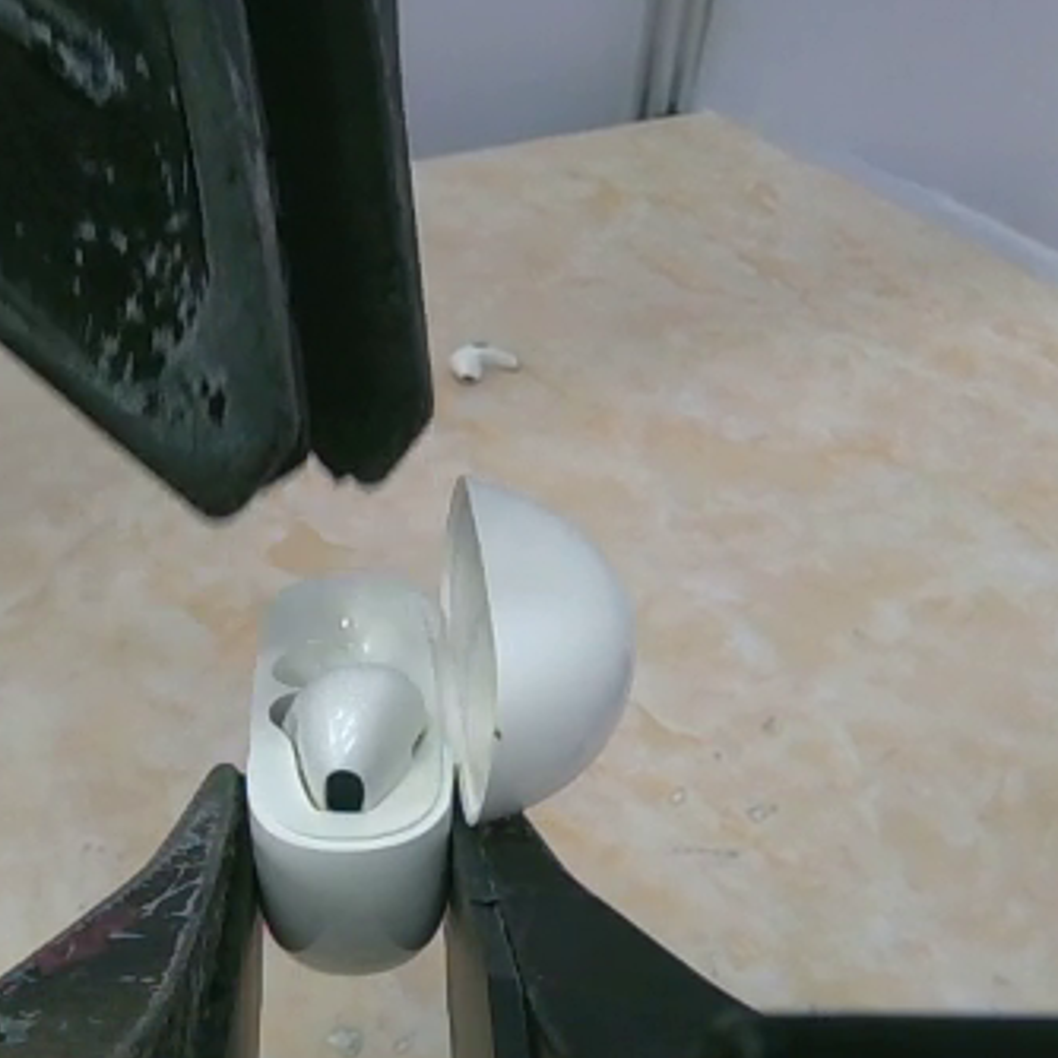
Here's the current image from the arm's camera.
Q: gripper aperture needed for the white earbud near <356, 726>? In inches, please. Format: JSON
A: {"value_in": 0.5}
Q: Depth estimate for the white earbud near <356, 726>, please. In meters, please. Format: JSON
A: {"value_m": 0.120}
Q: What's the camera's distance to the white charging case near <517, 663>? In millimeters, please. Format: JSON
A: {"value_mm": 114}
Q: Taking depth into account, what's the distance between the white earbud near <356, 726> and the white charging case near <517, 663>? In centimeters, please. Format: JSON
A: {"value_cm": 1.7}
